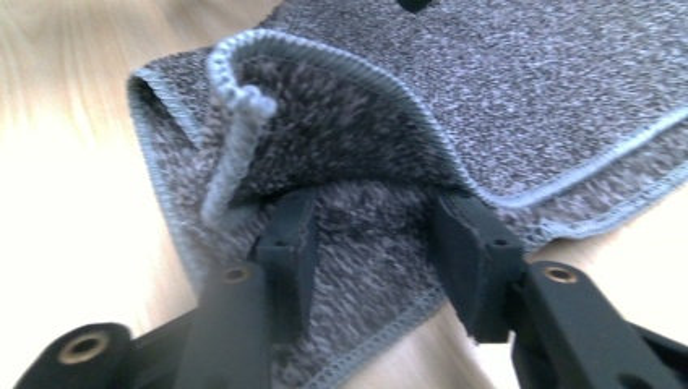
the spot at pixel (284, 258) depth from viewpoint = 71 mm
the spot at pixel (301, 114) depth (from camera) = 77 mm
closest to lens, the spot at pixel (177, 60) or the spot at pixel (299, 180) = The spot at pixel (299, 180)
